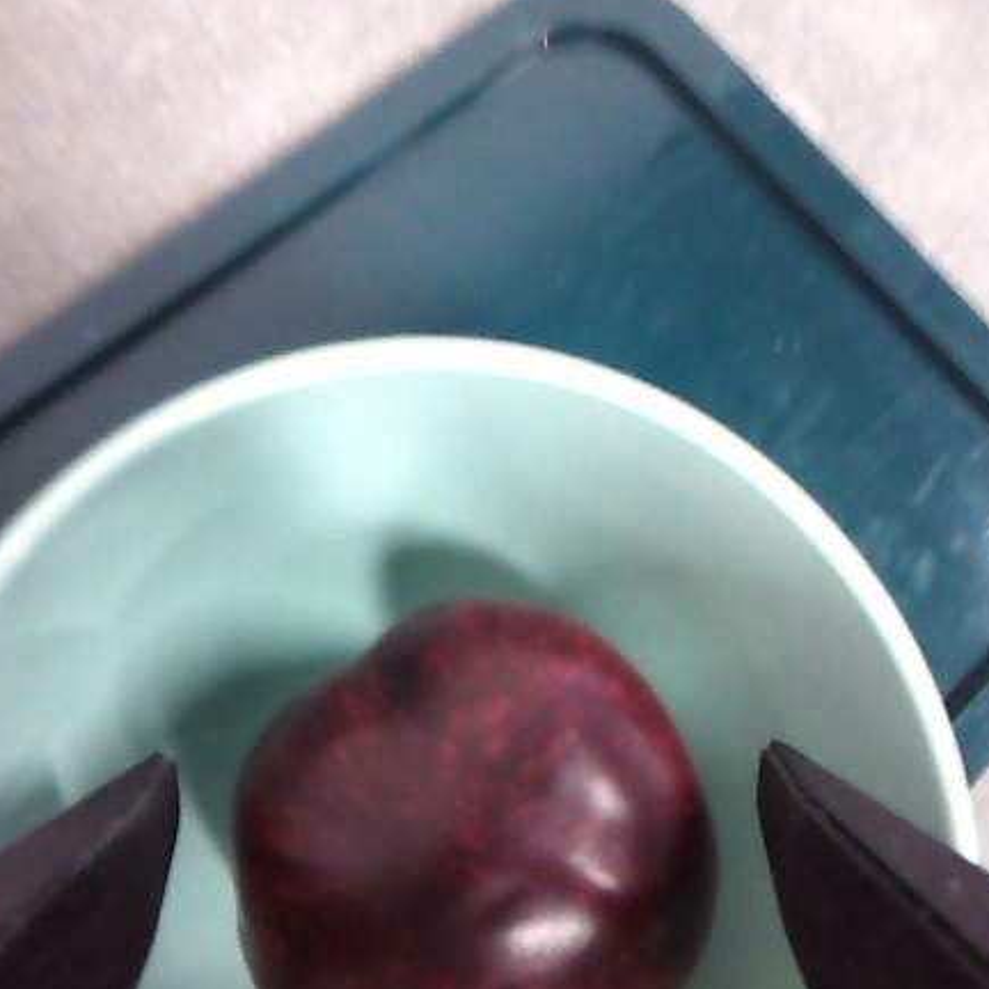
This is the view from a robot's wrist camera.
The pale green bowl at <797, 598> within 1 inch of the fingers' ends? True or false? false
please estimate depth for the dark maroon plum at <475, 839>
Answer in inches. about 4.4 inches
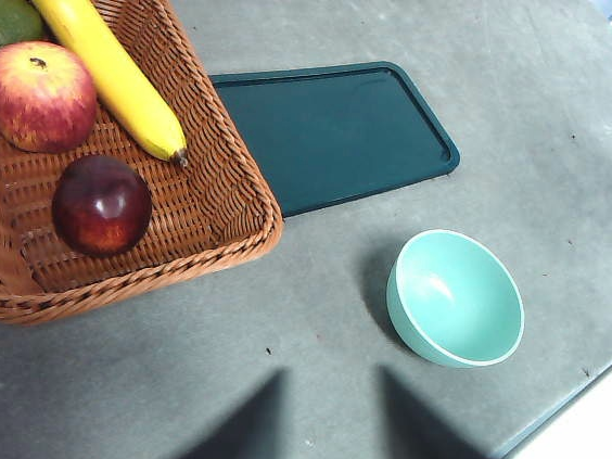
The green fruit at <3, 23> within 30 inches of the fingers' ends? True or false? true
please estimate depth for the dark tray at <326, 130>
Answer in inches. about 20.0 inches
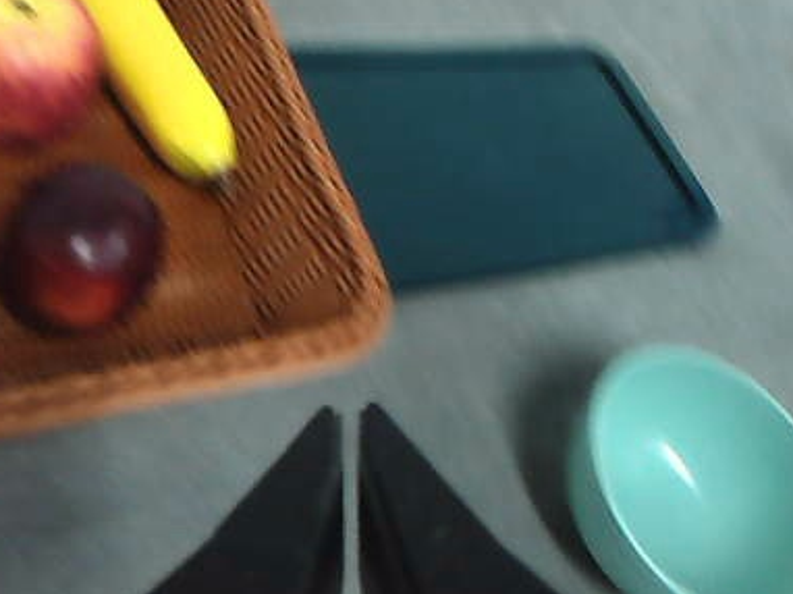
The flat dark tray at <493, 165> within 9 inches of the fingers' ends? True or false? false
